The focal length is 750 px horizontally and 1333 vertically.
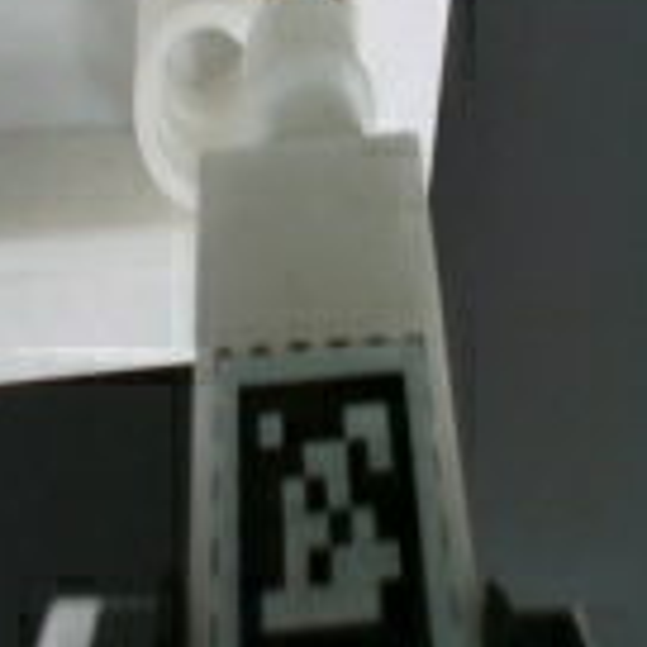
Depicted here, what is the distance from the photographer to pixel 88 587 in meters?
0.273

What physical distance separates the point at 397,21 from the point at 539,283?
101mm

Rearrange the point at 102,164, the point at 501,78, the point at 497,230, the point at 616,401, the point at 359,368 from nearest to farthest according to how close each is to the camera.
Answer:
the point at 359,368 → the point at 102,164 → the point at 501,78 → the point at 497,230 → the point at 616,401

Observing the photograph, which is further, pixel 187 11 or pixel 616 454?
pixel 616 454

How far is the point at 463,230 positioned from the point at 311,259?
0.488ft

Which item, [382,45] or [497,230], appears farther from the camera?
[497,230]

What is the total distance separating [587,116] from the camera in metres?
0.224

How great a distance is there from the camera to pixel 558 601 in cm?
32.3

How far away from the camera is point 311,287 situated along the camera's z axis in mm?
91

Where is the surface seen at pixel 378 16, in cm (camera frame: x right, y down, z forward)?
(1.2, -3.9, 16.7)

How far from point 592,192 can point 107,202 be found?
0.146 m

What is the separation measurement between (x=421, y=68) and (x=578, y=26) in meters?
0.062

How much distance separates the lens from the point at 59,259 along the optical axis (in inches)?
7.21

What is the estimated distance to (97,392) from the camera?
23.7 centimetres

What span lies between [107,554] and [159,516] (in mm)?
21

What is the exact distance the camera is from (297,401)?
0.087 metres

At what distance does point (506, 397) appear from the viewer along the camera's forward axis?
0.877 feet

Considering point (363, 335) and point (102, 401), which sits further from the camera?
point (102, 401)

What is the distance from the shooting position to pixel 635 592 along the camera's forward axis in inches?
12.95

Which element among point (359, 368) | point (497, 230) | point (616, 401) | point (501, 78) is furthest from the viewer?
point (616, 401)

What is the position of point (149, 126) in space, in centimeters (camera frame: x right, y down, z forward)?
(-4.0, -2.6, 17.1)

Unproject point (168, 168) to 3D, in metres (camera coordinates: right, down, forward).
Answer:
(-0.037, -0.021, 0.176)
